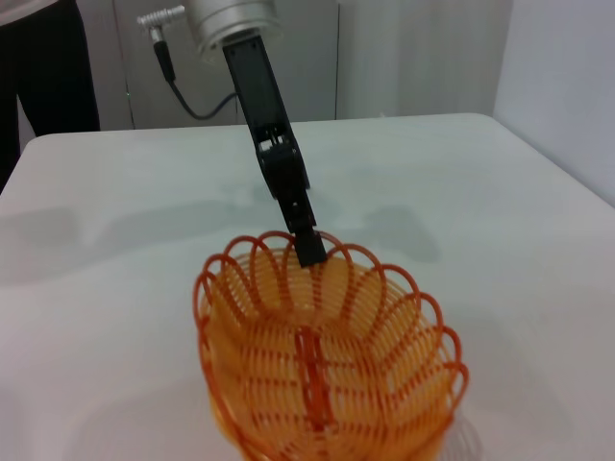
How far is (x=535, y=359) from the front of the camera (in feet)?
1.356

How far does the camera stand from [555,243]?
0.546 meters

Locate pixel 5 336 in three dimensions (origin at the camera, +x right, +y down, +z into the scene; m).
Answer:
(-0.213, 0.072, 0.406)

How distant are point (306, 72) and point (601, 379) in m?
1.365

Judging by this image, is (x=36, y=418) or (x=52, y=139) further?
(x=52, y=139)

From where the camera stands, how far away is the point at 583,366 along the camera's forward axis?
0.410 m

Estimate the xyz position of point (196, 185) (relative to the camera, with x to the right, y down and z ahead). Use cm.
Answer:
(-12.2, -4.8, 60.6)

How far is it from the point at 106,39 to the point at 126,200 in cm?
110.6

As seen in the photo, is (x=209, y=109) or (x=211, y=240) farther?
(x=209, y=109)

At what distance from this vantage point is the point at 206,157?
0.664 metres

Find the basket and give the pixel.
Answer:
[327,355]

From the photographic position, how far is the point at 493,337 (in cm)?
43.1

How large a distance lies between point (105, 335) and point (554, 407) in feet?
1.002

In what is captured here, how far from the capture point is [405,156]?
0.697 meters

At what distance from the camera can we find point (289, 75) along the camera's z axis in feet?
5.345

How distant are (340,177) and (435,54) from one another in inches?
20.32

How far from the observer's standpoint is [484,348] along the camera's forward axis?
42.0 cm

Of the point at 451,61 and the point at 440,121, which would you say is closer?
the point at 440,121
